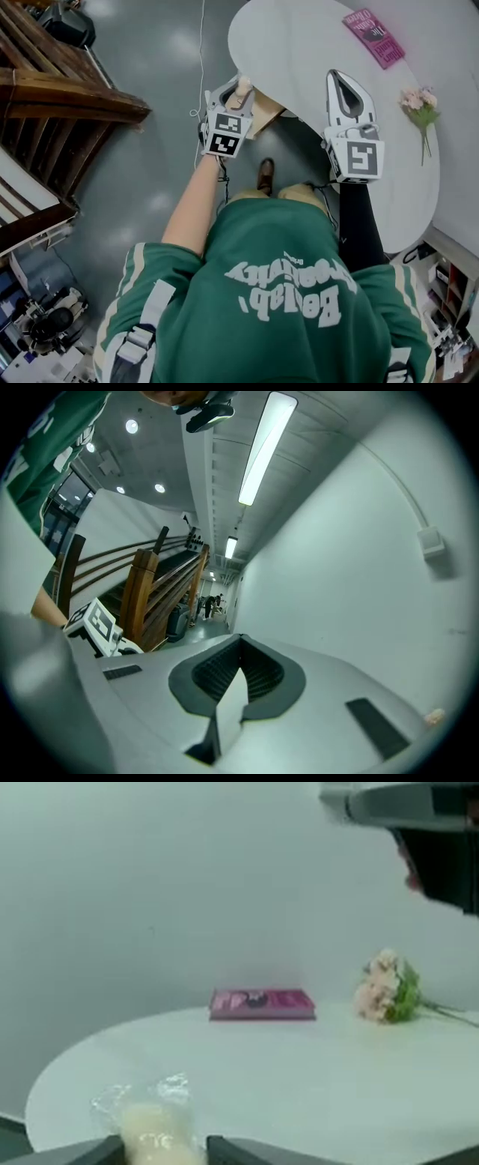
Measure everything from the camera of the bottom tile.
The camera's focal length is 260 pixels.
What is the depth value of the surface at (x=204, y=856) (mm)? That's 689 millimeters.
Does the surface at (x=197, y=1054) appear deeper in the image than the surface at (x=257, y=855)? No.
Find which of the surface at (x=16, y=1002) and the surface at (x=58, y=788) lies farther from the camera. Probably the surface at (x=16, y=1002).
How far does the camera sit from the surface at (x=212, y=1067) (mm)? It's roughly 398 millimeters from the lens.
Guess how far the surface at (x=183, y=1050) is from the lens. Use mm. Maybe 459 millimeters.
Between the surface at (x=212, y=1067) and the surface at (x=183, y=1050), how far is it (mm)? It's about 86 millimeters.
